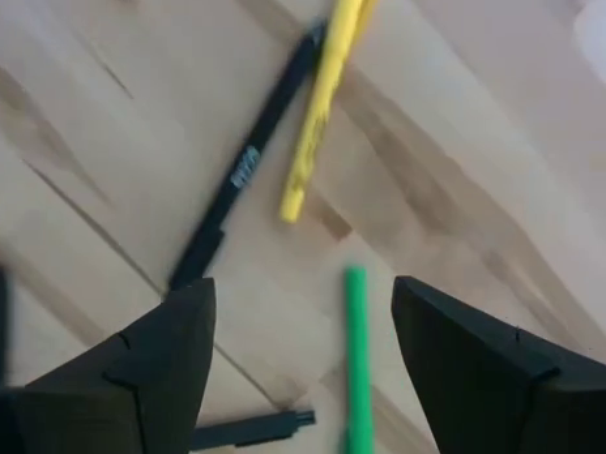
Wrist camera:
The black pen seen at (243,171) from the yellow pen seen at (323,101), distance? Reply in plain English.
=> 0.047 metres
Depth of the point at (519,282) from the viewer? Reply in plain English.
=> The depth is 0.215 metres.
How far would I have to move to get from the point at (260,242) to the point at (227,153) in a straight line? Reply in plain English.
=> Best guess: 0.044 metres.
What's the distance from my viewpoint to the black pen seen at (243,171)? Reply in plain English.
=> 0.189 metres, roughly.
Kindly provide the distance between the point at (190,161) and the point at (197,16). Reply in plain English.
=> Close to 0.064 metres.
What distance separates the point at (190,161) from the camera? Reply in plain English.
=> I'd say 0.192 metres.
